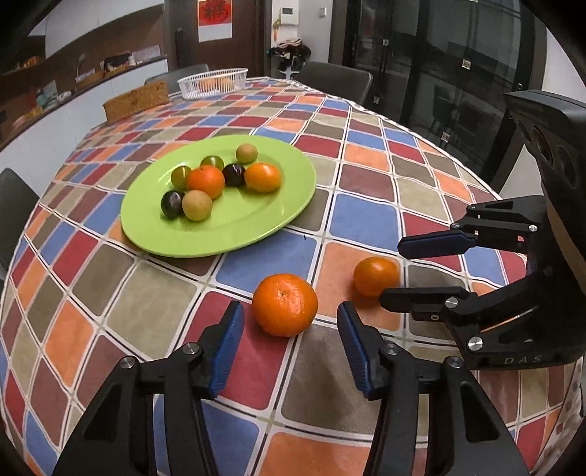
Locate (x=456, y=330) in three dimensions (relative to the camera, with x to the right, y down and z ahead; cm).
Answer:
(7.9, 3.9, 8.1)

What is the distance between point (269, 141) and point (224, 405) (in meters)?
0.30

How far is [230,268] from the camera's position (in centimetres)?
17.4

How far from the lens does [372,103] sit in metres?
1.41

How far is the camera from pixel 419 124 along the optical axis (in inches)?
43.32

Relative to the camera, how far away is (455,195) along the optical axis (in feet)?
0.87

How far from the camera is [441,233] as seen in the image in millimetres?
131

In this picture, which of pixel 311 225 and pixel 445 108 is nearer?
pixel 311 225

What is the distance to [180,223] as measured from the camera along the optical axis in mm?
197

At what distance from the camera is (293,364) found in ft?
0.42

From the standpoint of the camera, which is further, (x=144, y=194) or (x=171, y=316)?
(x=144, y=194)

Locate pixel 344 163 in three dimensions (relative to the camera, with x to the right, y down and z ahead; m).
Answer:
(0.075, -0.118, 0.289)

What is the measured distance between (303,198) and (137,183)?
202mm

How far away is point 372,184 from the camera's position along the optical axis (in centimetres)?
25.8

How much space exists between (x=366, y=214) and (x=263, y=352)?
0.539ft

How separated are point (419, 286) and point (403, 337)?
5.1 cm

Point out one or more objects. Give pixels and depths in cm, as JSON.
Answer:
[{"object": "green plate", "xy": [293, 190], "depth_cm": 21.5}, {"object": "rounder orange", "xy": [284, 305], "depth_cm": 12.2}]

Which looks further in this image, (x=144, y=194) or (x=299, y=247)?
(x=144, y=194)
